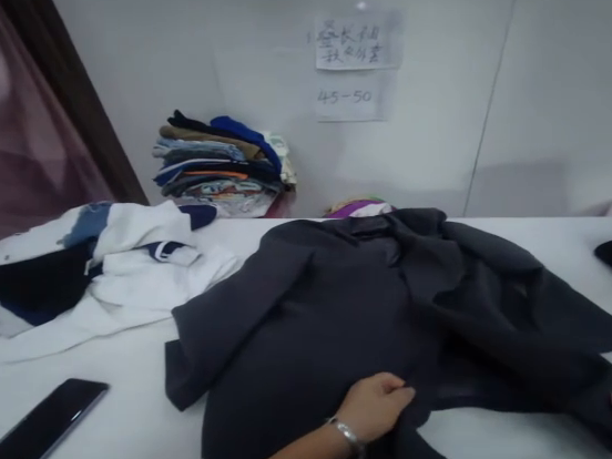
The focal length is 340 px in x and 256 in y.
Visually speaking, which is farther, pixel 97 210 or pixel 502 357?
pixel 97 210

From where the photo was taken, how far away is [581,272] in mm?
639

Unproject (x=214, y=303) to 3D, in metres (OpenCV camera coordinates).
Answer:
(-0.154, 0.166, 0.570)

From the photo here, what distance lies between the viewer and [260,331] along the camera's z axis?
0.498 meters

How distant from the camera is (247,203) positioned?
51.49 inches

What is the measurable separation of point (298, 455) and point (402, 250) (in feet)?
1.808

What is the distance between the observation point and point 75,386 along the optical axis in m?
0.491

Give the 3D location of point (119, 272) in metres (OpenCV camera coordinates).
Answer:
(-0.370, 0.116, 0.689)

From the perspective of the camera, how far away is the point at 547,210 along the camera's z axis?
5.212 ft

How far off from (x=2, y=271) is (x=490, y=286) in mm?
945

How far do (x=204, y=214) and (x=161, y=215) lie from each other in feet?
0.751

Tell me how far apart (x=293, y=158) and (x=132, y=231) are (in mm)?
973

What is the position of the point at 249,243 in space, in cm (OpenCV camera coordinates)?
(-14.5, 5.2, 88.2)

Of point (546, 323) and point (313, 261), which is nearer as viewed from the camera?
point (546, 323)

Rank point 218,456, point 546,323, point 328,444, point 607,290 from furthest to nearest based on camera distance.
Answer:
1. point 607,290
2. point 546,323
3. point 218,456
4. point 328,444

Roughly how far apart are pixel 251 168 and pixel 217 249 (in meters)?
0.567

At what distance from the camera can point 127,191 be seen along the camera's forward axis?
1.926 m

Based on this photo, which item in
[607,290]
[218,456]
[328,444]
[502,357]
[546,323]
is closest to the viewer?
[328,444]

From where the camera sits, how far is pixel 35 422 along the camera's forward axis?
17.24 inches

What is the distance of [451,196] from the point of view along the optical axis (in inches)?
62.18

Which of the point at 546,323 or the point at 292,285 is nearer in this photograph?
the point at 546,323

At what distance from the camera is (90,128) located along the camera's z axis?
1.826m

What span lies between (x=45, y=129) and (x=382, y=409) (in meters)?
2.020
